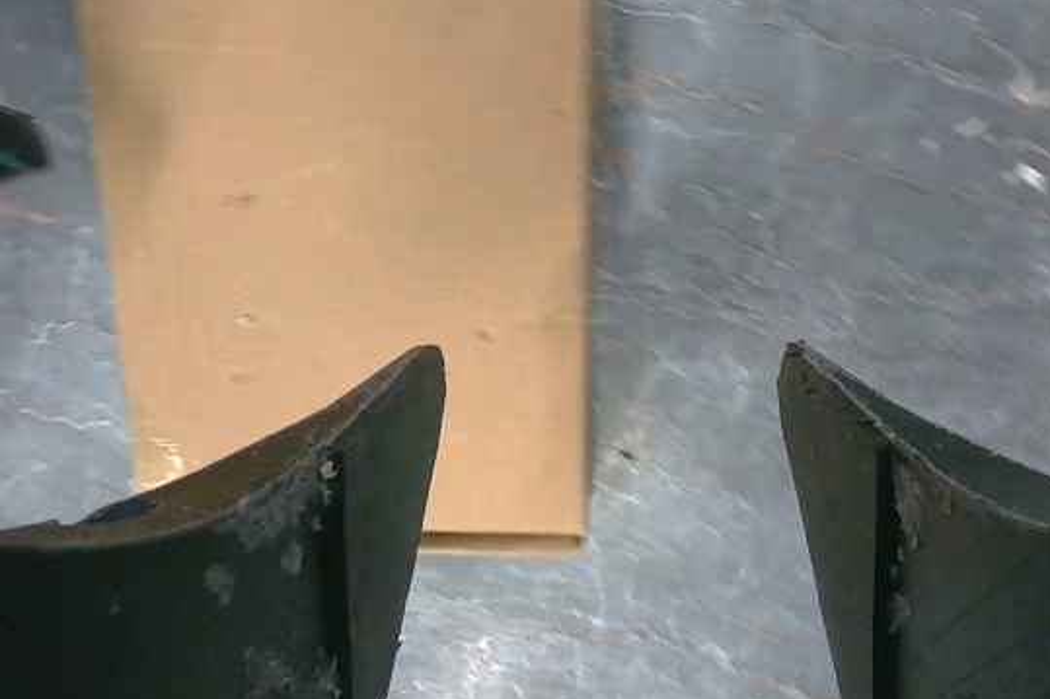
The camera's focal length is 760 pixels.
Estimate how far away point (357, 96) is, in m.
0.192
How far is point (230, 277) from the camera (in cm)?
20.4
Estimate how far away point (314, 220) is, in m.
0.200
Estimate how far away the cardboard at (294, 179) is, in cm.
20.1
